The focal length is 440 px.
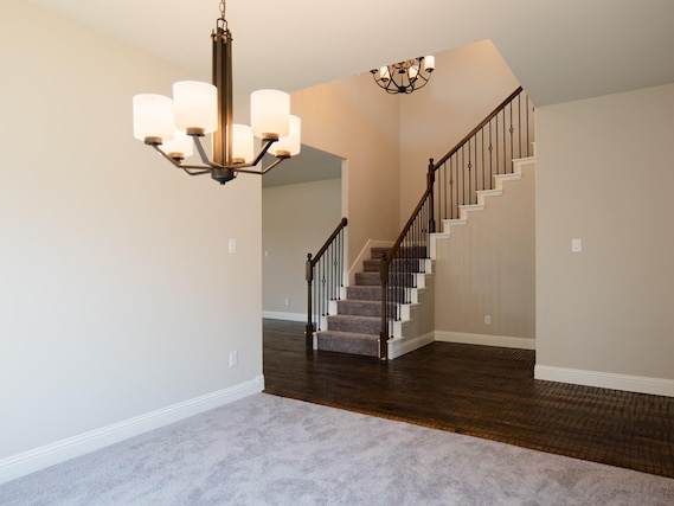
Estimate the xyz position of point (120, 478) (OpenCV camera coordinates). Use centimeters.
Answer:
(-112, 116, 229)

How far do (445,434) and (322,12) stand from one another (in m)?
2.63

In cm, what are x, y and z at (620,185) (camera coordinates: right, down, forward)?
(239, -57, 371)

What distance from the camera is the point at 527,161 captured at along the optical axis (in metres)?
5.38

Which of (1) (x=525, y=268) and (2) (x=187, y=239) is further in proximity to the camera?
(1) (x=525, y=268)

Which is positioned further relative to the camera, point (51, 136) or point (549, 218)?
point (549, 218)

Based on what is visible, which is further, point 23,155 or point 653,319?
point 653,319

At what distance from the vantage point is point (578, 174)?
12.7 feet

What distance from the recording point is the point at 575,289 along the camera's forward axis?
389cm

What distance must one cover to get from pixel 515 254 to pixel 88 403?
4724 mm

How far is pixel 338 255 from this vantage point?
6.40 meters

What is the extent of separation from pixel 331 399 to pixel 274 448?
93 cm

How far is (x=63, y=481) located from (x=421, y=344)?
13.6 ft

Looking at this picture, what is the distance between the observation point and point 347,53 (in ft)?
9.89

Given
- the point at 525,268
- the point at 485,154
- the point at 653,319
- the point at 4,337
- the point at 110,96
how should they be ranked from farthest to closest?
the point at 485,154, the point at 525,268, the point at 653,319, the point at 110,96, the point at 4,337

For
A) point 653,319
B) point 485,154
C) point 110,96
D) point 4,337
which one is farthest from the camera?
point 485,154

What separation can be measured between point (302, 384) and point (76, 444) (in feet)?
5.98

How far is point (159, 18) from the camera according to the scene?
8.38 feet

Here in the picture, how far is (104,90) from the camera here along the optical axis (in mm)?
2750

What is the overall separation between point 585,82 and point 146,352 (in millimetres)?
3841

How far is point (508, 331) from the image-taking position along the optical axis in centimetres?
551

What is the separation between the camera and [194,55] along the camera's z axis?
305cm

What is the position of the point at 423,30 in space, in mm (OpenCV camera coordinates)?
(528, -1358, 2689)
